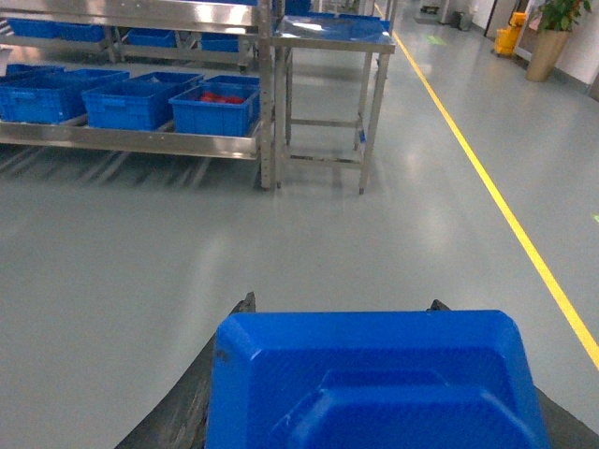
Of pixel [262, 188] and pixel [560, 305], which is a longer way from the camera? Pixel [262, 188].
From where this photo was taken, how far away is pixel [52, 131]? [m] Round it. Roughly 1.8m.
In this photo, does pixel [193, 405] lie less than 0.03m from the point the shot was taken from? No.
camera to pixel [197, 96] distance pls
[m] Round it. Roughly 2.0m.
depth of pixel [217, 93]
[m] Round it. Roughly 2.1m.
please estimate depth for pixel [270, 130]
[m] Round it. Roughly 1.9m.
I want to know how far pixel [560, 305] is from pixel [193, 405]. [m] Round it. Roughly 1.8m.
